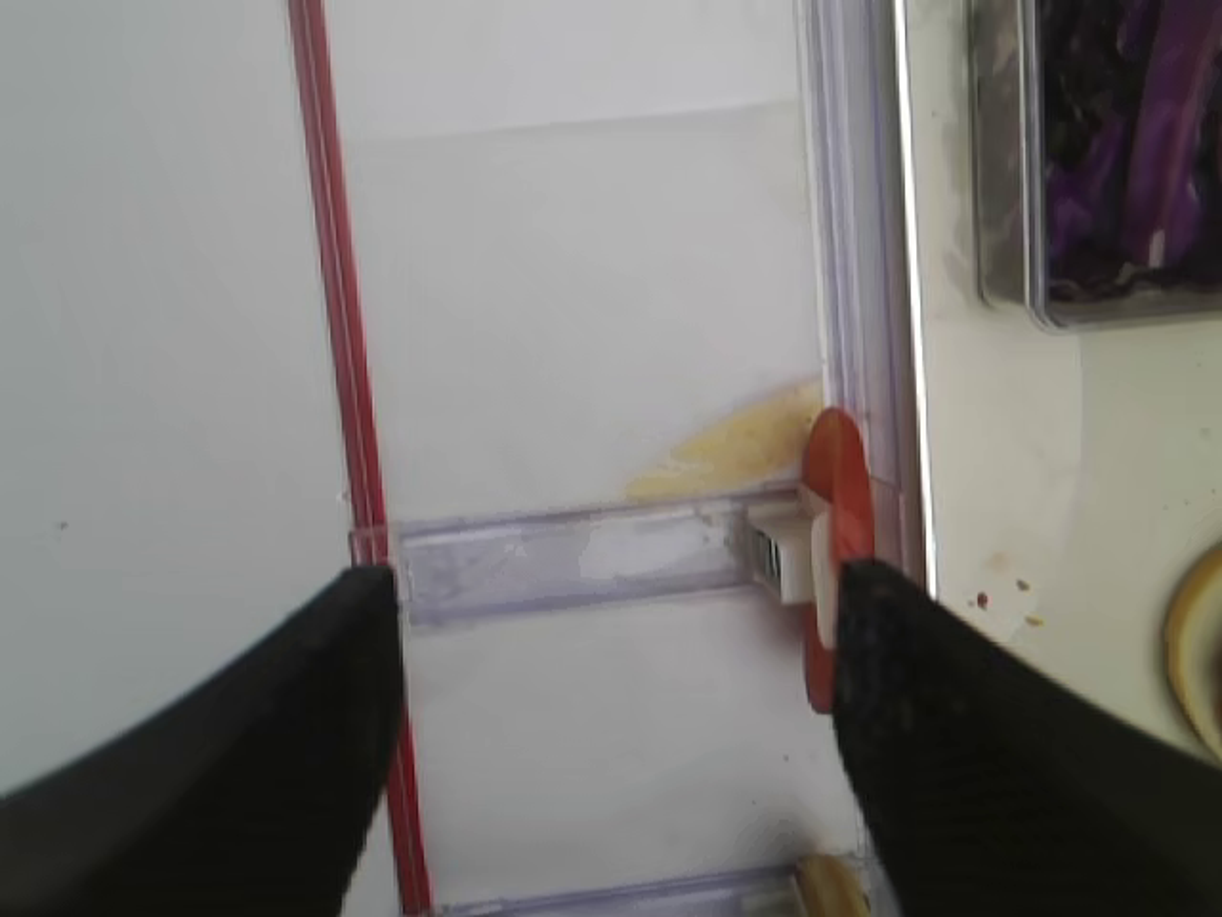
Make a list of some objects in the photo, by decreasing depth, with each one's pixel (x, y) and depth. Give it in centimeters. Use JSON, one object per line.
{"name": "clear plastic box", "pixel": [493, 528], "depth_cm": 32.1}
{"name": "clear container", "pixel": [610, 337], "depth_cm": 31.6}
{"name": "clear container", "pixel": [1064, 237], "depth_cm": 29.7}
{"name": "purple object", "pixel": [1074, 199], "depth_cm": 29.6}
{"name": "clear plastic box", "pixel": [1014, 199], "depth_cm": 28.9}
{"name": "purple object", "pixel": [1163, 214], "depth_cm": 28.6}
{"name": "red oval object", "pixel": [833, 465], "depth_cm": 28.6}
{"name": "white plastic block", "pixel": [778, 545], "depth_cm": 28.6}

